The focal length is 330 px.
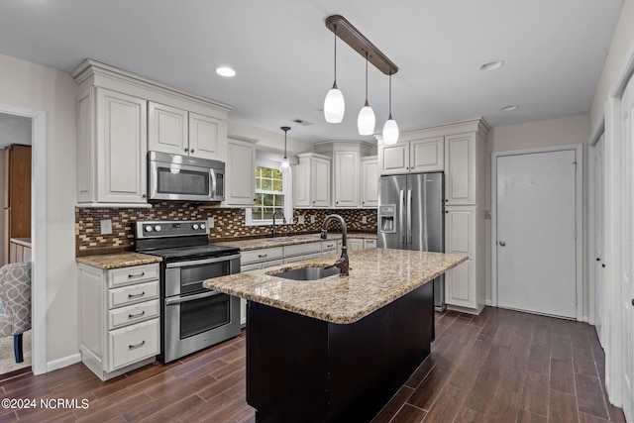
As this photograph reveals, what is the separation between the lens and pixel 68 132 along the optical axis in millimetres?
2742

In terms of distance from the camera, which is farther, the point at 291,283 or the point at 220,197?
the point at 220,197

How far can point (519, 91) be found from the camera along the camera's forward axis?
310 centimetres

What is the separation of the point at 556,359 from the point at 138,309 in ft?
11.5

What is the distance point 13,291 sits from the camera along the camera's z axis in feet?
8.55

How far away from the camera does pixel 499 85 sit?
9.73 ft

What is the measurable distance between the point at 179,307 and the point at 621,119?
344cm

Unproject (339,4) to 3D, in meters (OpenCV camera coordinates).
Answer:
(0.12, -1.14, 1.81)

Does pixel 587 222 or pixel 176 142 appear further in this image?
pixel 587 222

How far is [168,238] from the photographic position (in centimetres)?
324

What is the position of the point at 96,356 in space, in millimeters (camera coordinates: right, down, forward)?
(-1696, 1113, 2531)

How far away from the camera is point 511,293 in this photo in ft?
14.0

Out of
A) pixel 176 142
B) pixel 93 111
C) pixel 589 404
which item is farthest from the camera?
pixel 176 142

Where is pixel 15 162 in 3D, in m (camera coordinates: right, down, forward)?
(-4.38, -0.71, 4.78)

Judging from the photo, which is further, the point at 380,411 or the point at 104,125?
the point at 104,125

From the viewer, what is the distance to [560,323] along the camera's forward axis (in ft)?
12.3

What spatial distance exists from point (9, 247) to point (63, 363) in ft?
11.5

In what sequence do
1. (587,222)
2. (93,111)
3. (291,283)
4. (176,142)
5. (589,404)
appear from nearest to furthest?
(291,283) → (589,404) → (93,111) → (176,142) → (587,222)

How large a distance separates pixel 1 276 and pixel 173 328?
54.3 inches

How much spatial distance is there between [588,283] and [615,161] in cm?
235

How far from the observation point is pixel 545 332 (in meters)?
3.47

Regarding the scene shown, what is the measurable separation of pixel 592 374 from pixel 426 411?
59.5 inches

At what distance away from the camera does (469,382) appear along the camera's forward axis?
8.02ft
